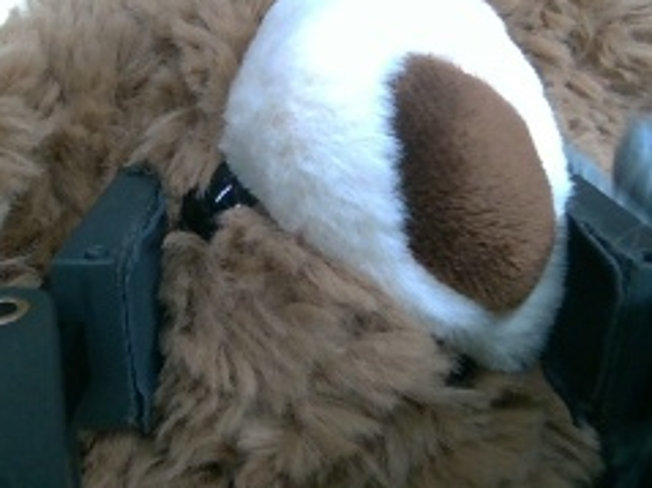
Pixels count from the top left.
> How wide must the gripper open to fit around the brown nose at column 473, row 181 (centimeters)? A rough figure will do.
around 2 cm
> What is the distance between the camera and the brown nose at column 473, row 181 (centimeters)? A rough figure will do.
around 8 cm
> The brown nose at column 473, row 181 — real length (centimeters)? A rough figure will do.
around 3 cm
